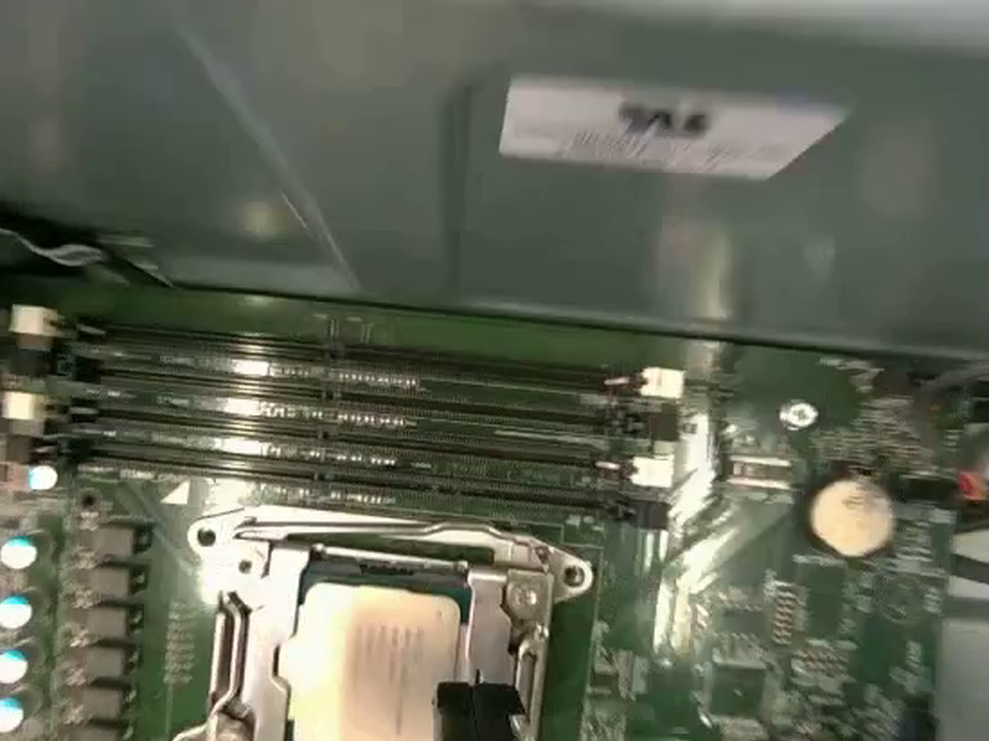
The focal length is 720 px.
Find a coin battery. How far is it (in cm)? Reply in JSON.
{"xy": [849, 513], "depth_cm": 17.5}
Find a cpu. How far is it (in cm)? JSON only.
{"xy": [364, 664], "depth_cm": 17.7}
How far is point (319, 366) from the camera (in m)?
0.181
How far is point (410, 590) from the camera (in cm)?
17.7
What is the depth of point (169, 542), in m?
0.185
